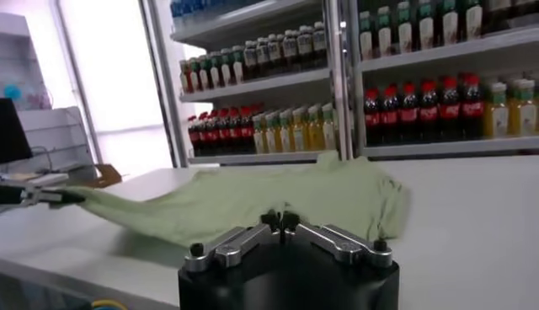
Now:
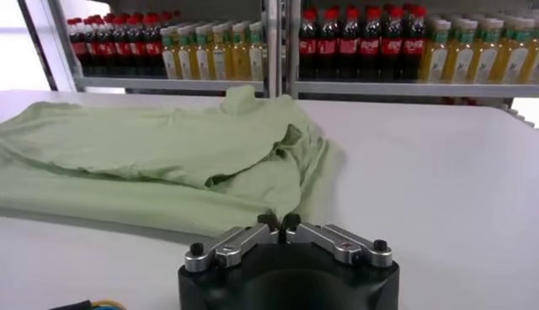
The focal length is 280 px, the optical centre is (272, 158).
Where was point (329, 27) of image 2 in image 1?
[390, 101]
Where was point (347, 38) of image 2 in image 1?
[407, 108]
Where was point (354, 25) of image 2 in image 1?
[412, 97]
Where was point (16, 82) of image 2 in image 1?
[140, 165]
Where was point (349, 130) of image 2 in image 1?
[410, 180]
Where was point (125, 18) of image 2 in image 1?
[226, 112]
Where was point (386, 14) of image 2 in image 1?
[441, 84]
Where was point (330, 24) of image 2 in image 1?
[390, 99]
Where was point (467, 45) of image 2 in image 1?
[529, 101]
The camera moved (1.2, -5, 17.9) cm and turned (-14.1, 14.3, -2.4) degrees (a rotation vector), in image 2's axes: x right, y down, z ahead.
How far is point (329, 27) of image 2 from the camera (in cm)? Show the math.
Same point in image 1: (390, 101)
Lens distortion: small
Without the rotation = (390, 101) rotated by (14.1, -14.3, 2.4) degrees = (324, 35)
Disparity in y = 35 − 27 = 8 px, too small to triangulate
Depth by eye ≈ 95.3 cm
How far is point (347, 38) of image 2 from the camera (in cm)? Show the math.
Same point in image 1: (407, 108)
Lens distortion: small
Without the rotation = (407, 108) rotated by (14.1, -14.3, 2.4) degrees = (338, 44)
Disparity in x = 338 − 347 = -9 px, too small to triangulate
Depth by eye ≈ 95.2 cm
